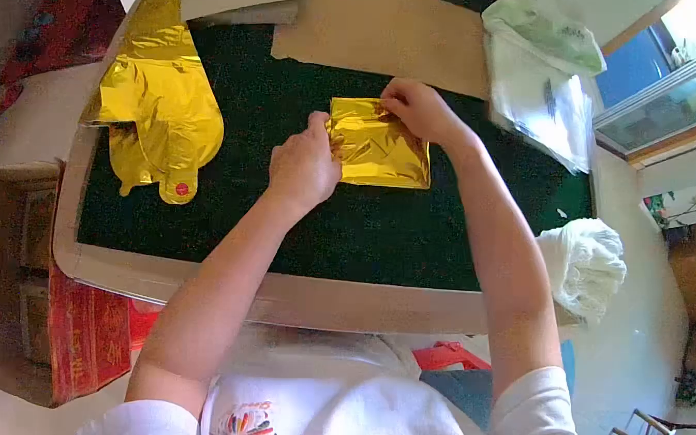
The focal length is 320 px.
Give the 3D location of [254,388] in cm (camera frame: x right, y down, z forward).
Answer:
(-8.2, 15.4, 24.7)

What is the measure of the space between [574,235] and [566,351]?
66.5 cm

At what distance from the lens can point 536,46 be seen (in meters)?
0.480

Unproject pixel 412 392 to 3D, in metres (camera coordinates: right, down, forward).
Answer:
(0.063, 0.159, 0.258)

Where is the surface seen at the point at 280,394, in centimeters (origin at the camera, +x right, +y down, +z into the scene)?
(-5.6, 15.4, 24.1)

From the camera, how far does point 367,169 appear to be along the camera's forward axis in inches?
15.15

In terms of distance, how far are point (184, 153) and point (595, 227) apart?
659 millimetres

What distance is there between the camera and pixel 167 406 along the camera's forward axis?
0.192 m

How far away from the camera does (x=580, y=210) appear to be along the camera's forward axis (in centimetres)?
48.4

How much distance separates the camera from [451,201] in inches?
15.95

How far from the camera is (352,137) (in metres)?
0.387

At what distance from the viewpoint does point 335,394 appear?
250 mm

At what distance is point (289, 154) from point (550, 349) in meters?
0.331

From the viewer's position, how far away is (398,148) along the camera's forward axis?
1.297 ft

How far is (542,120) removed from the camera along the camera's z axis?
461mm

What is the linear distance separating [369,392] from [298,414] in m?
0.070

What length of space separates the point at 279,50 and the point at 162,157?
222mm
